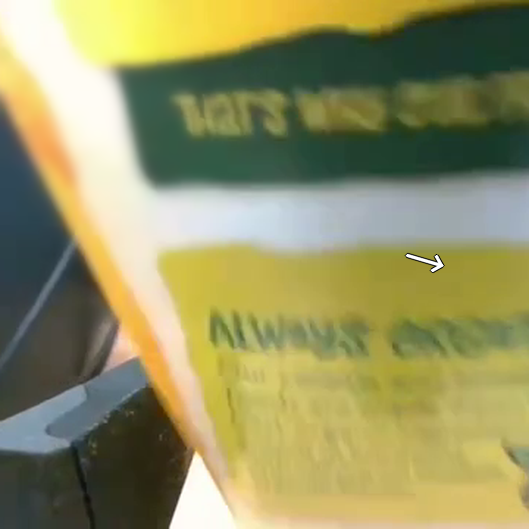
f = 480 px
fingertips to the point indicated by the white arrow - 2.6 inches.
